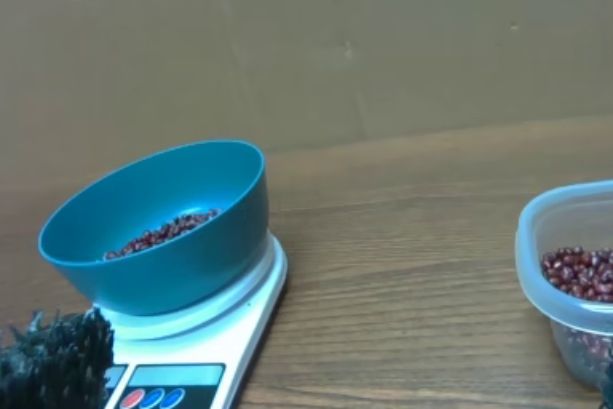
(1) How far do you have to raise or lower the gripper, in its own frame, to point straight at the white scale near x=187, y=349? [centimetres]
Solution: 19.1 centimetres down
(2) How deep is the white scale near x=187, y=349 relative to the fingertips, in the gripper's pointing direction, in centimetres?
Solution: 18.6 centimetres
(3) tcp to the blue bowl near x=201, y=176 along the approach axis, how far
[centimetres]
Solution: 33.6 centimetres
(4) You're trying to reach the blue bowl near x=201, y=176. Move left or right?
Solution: left
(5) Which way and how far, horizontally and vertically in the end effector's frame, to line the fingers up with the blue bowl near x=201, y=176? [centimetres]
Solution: 14.8 centimetres left, then 13.9 centimetres down
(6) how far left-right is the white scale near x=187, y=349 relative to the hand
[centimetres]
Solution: 12.1 centimetres left
